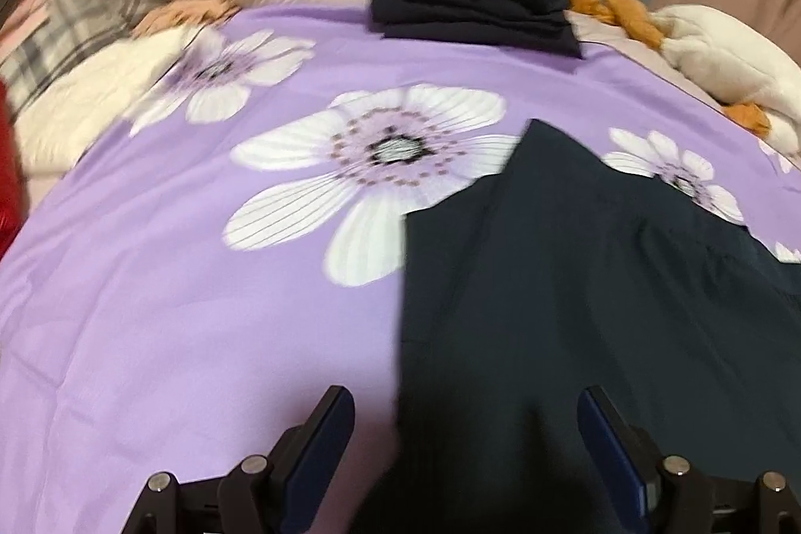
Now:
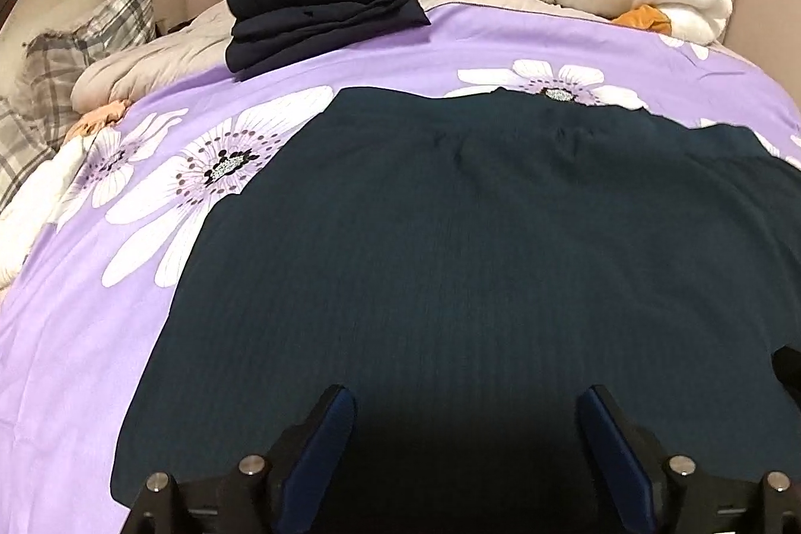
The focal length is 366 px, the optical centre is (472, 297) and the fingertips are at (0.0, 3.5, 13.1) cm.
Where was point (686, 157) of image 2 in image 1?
[775, 292]
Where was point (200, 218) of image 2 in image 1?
[381, 210]
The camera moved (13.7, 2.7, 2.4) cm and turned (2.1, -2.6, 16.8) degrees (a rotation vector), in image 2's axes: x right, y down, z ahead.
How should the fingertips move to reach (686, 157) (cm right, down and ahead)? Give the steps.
In image 1: (775, 292)
Lens distortion: too large to triangulate
Depth ≈ 23.4 cm
Right of the camera ≈ 16.7 cm
Down from the camera ≈ -10.9 cm
From the fingertips = (right, down, depth) − fingertips = (16.7, -10.9, 23.4) − (0.0, 3.5, 13.1) = (16.7, -14.4, 10.3) cm
Is that point where the fingertips would close? no
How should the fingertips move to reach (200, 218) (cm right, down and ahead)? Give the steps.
In image 1: (381, 210)
Lens distortion: too large to triangulate
Depth ≈ 20.7 cm
Right of the camera ≈ -19.8 cm
Down from the camera ≈ -5.7 cm
From the fingertips = (right, down, depth) − fingertips = (-19.8, -5.7, 20.7) − (0.0, 3.5, 13.1) = (-19.8, -9.2, 7.6) cm
Is that point where the fingertips would close? no
